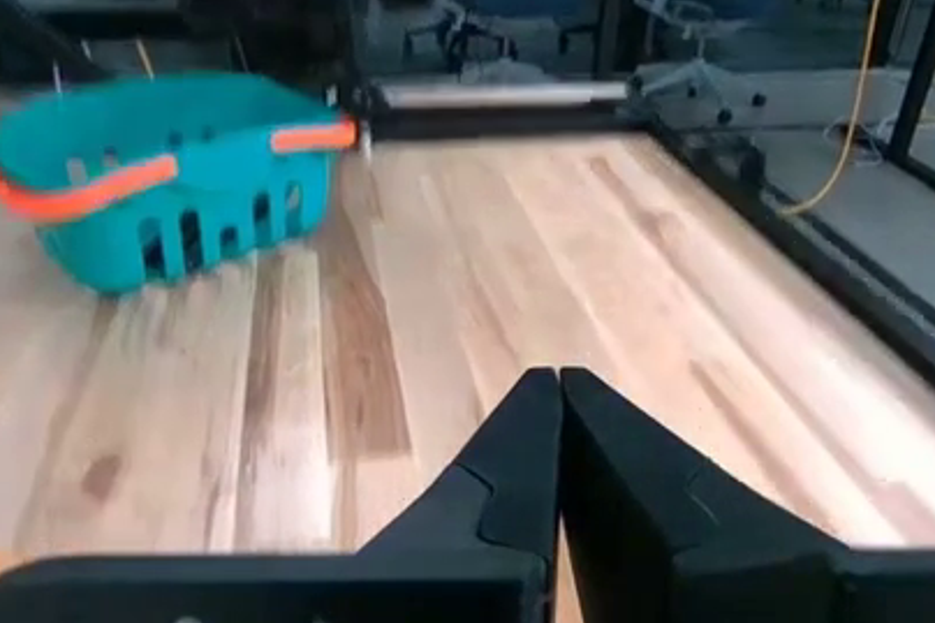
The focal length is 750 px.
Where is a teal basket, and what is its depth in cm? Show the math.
Location: (163, 172)
Opposite edges: (10, 208), (352, 137)
Size in pixels = sqrt((352 - 10)**2 + (208 - 137)**2) = 349 px
Real size ~ 22.1 cm
Depth = focal length * real size / size in pixels = 750 * 22.1 / 349 = 47.5 cm
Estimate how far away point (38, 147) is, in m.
0.536
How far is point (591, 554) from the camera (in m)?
0.083
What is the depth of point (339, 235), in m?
0.602
